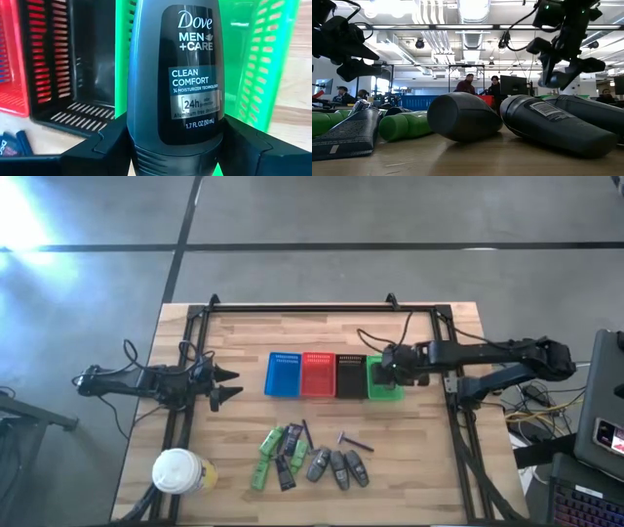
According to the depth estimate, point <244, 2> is 14.8 centimeters from the camera.
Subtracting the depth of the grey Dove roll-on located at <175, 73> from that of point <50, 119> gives 12.4 centimeters.
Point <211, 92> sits 7.3 centimeters from the camera.
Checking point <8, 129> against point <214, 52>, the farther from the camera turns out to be point <8, 129>.
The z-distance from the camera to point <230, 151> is 7.9 centimeters.
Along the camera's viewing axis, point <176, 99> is 6.8 centimeters out.
